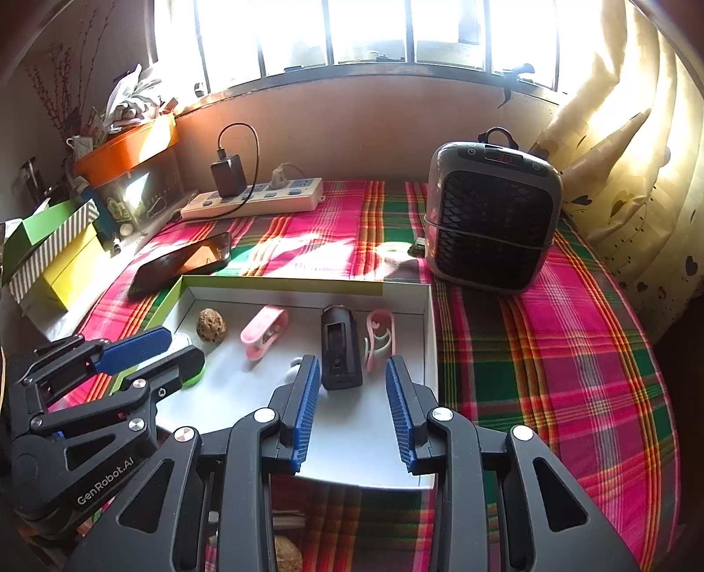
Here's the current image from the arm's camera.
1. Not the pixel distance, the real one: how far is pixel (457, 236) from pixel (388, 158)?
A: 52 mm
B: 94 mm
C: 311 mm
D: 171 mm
C: 311 mm
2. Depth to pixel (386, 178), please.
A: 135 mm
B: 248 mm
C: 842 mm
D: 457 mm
D: 457 mm
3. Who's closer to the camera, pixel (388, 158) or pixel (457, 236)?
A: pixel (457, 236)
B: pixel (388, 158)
A: pixel (457, 236)
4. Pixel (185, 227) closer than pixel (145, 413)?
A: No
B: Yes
A: No
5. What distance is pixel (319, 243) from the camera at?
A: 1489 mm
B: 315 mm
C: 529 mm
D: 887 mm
B: 315 mm
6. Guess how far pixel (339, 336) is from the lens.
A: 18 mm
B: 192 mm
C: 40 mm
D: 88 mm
B: 192 mm
